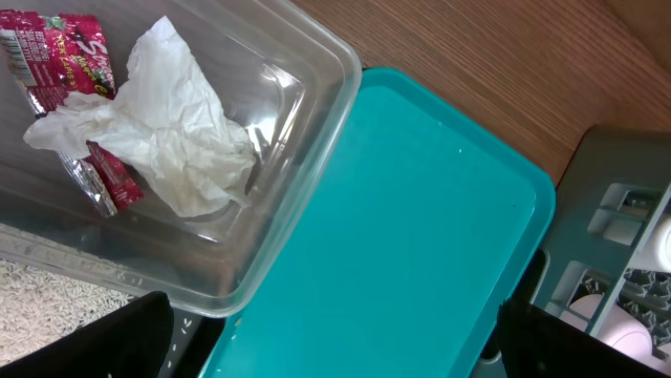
Input: gripper to the white tissue: go left or go right?
Output: left
Input: please estimate depth for the white tissue
Give it in cm.
Output: 24.1
Input: Sideways, where's the red wrapper at column 55, row 46 compared to the fingertips? Give it in cm.
Output: 18.3 to the left
Input: how far forward along the tool axis is the red wrapper at column 55, row 46 relative to the finger tips
Give it in cm.
Output: 16.7
Input: In the gripper's camera frame: up or down to point at the red wrapper at column 55, row 46?
Output: up
